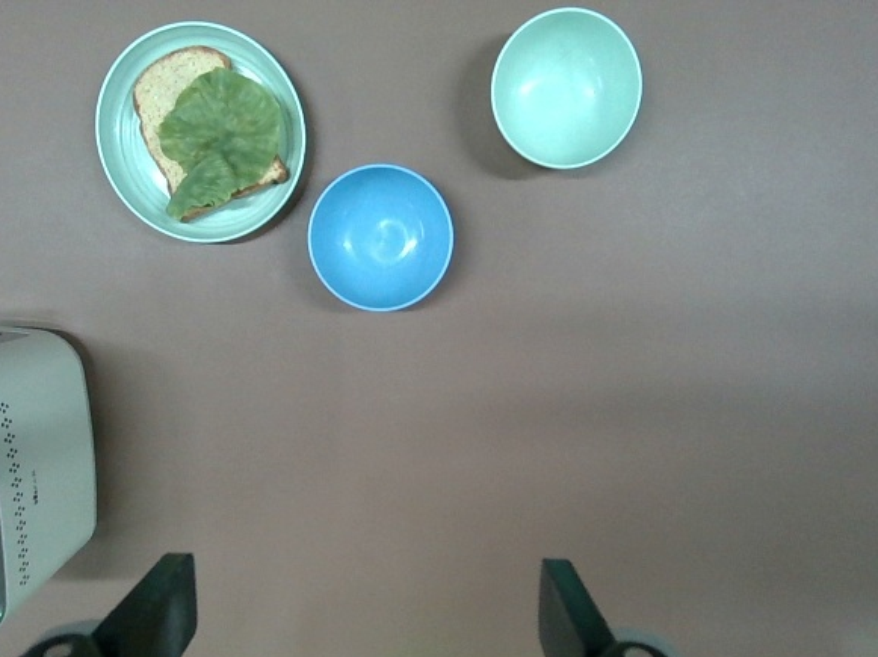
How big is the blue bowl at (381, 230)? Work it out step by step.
True size ≈ 13.4 cm
Opposite edges: (380, 165), (380, 310)
Size in pixels = 310 − 165 = 145 px
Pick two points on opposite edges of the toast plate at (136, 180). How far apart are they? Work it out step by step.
True size ≈ 19.9 cm
Opposite edges: (95, 132), (306, 132)
Size in pixels = 306 − 95 = 211 px
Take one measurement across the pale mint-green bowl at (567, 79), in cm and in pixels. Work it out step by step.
True size ≈ 13.5 cm
Opposite edges: (491, 88), (641, 88)
Size in pixels = 641 − 491 = 150 px
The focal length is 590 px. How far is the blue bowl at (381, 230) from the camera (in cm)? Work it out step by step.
Depth = focal length × true size / size in pixels = 590 × 13.4 / 145 = 54.5 cm
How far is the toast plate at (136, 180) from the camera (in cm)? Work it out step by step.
Depth = focal length × true size / size in pixels = 590 × 19.9 / 211 = 55.6 cm
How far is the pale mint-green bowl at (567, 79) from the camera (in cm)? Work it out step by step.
Depth = focal length × true size / size in pixels = 590 × 13.5 / 150 = 53.1 cm
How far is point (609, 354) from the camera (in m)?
0.624
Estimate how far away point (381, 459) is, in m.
0.646
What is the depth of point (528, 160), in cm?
58.4
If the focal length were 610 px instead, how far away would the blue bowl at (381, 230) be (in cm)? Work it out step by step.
Depth = focal length × true size / size in pixels = 610 × 13.4 / 145 = 56.4 cm
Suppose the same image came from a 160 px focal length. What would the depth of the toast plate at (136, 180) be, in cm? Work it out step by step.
Depth = focal length × true size / size in pixels = 160 × 19.9 / 211 = 15.1 cm
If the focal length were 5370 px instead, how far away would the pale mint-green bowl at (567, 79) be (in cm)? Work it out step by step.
Depth = focal length × true size / size in pixels = 5370 × 13.5 / 150 = 483.3 cm
